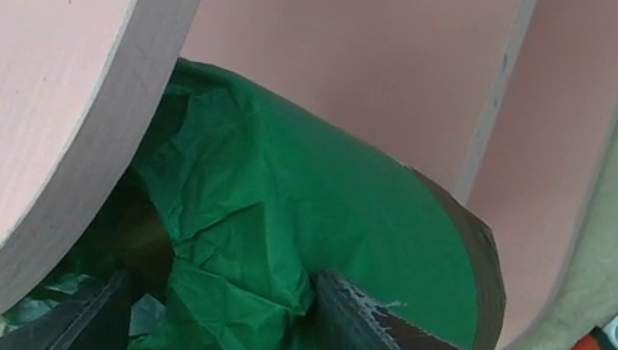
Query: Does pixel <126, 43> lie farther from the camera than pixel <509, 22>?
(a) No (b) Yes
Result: (a) No
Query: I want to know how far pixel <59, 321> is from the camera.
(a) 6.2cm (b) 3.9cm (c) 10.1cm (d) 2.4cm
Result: (c) 10.1cm
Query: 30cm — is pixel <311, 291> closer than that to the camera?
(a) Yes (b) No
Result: (a) Yes
